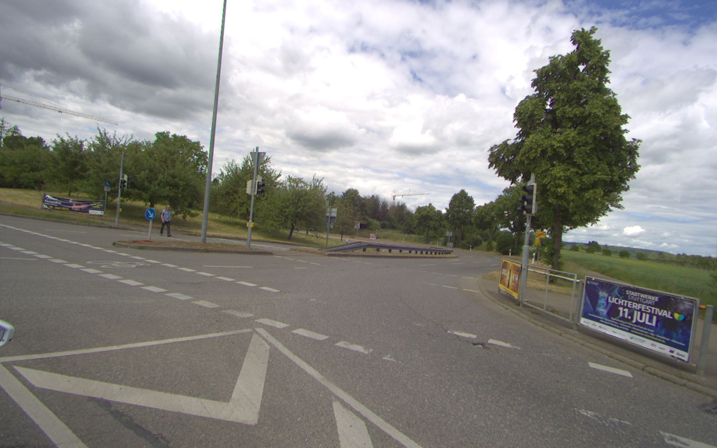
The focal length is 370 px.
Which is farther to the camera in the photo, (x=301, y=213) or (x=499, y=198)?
(x=499, y=198)

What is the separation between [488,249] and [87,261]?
211 feet

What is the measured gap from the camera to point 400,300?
867cm

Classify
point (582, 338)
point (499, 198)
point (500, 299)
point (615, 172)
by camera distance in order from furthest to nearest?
point (499, 198) > point (615, 172) > point (500, 299) > point (582, 338)

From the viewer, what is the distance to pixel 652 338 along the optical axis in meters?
5.77

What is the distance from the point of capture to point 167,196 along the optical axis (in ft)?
88.1

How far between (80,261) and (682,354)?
12.0 metres

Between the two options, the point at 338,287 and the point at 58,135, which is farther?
the point at 58,135

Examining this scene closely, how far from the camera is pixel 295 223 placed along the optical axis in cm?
3545

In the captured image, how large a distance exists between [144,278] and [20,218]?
18.9 meters

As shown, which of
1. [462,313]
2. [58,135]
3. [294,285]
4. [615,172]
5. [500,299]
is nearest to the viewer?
[462,313]

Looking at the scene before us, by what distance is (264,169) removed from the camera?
1547 inches

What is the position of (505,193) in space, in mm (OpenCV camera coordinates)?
(22356, -5988, 56644)

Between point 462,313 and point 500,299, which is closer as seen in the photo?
point 462,313

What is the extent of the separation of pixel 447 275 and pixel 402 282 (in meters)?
5.13

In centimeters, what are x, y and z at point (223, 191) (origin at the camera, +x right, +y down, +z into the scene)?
(-1378, -414, 3719)

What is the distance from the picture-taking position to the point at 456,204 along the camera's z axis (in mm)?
75488

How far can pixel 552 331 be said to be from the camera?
23.3 ft

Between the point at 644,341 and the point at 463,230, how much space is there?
74.9 metres

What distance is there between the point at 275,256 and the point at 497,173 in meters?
12.0

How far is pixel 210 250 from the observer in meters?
14.1

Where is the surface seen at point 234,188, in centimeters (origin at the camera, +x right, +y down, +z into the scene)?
(-1311, -460, 3840)

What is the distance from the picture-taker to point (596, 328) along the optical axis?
22.0 feet
